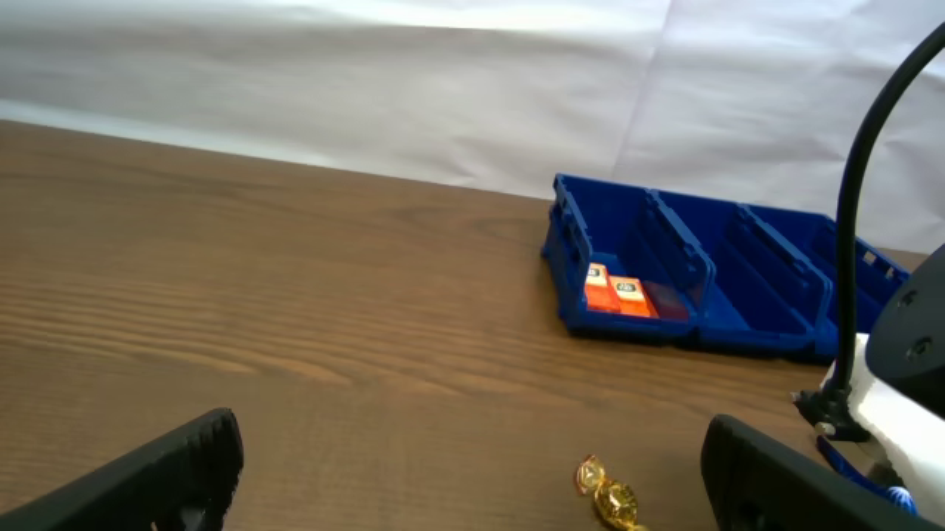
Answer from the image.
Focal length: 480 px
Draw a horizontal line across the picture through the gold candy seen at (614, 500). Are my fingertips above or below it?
above
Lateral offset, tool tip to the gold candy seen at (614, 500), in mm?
right by 77 mm
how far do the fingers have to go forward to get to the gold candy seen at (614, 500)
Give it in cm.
about 11.1 cm
